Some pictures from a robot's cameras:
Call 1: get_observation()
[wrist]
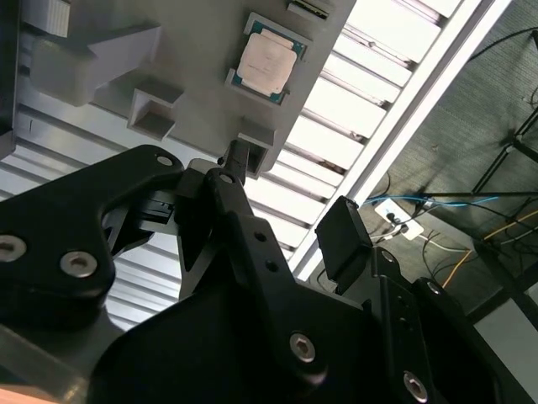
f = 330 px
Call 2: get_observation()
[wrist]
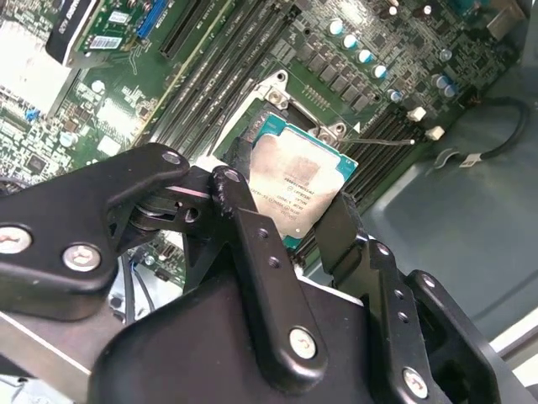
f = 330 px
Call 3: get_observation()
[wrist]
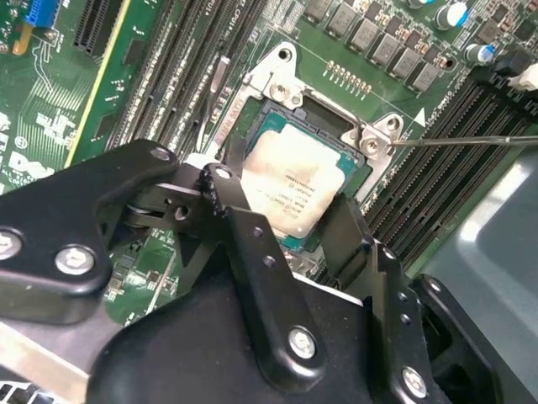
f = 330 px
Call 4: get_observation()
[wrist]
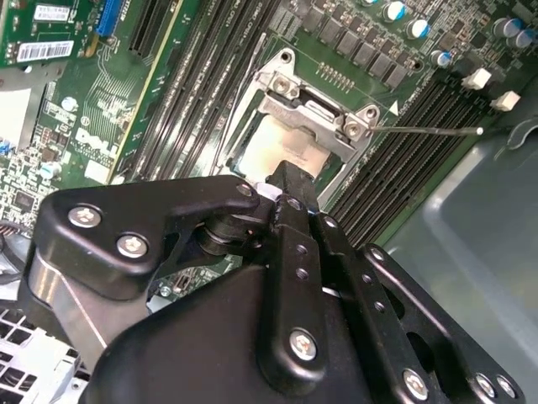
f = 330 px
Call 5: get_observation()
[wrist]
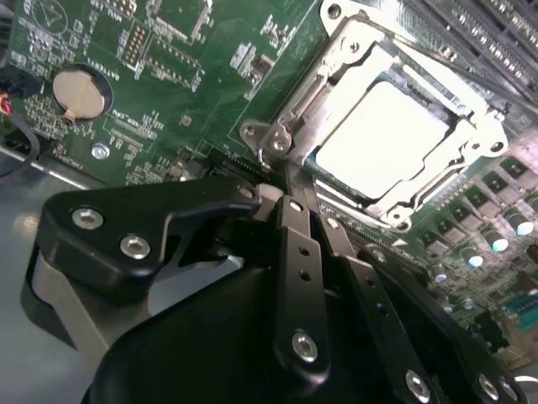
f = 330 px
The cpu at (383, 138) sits 13.9 cm from the camera.
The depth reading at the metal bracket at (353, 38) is 12.0 cm.
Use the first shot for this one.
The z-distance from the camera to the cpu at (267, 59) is 28.1 cm.
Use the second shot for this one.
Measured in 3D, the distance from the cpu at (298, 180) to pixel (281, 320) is 8.7 cm.
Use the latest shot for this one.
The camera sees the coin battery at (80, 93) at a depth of 13.2 cm.
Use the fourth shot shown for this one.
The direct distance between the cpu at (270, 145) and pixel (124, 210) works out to 12.3 cm.
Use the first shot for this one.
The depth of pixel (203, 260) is 10.0 cm.
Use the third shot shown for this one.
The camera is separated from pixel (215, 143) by 14.8 cm.
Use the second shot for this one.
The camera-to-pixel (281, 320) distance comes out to 6.3 cm.
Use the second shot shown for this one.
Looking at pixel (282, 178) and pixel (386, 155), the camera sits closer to pixel (282, 178).
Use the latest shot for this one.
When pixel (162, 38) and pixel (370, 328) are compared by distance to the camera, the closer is pixel (370, 328).
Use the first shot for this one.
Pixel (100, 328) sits 6.2 cm from the camera.
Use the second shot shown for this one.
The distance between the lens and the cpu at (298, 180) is 14.4 cm.
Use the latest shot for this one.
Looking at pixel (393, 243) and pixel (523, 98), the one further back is pixel (393, 243).
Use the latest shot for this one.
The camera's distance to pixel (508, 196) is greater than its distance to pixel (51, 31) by 3.1 cm.
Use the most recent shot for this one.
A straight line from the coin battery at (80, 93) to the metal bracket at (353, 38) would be 10.8 cm long.
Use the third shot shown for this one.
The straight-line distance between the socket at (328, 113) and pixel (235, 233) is 8.4 cm.
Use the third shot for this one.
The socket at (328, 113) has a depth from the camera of 14.4 cm.
